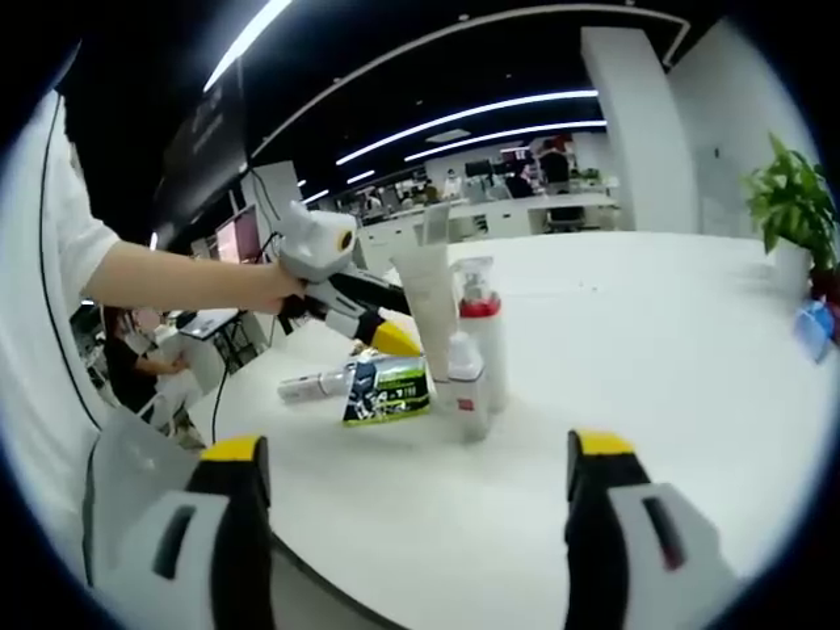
The small white bottle at (467, 377) is approximately 3.4 cm in width.
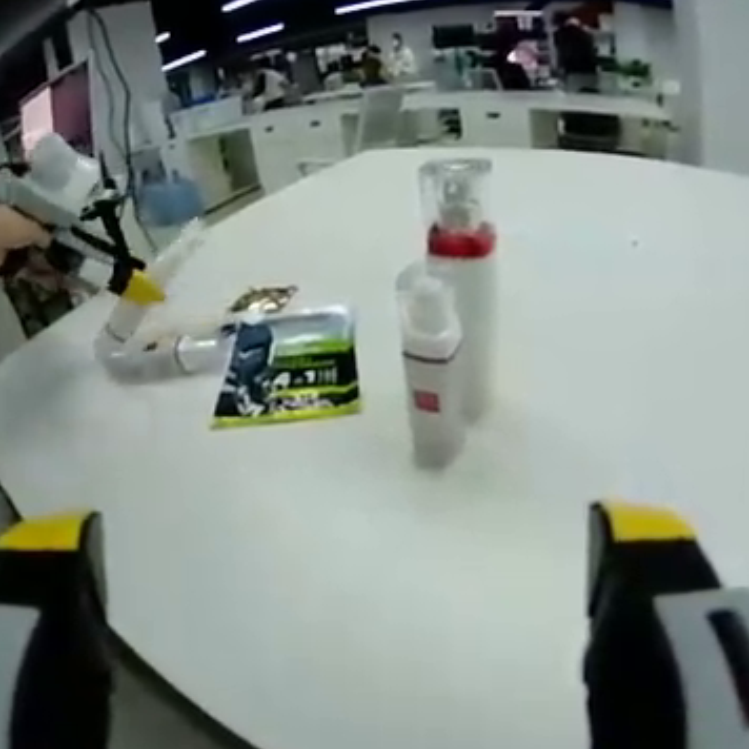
The bottle at (430, 329) is approximately 3.0 cm in width.
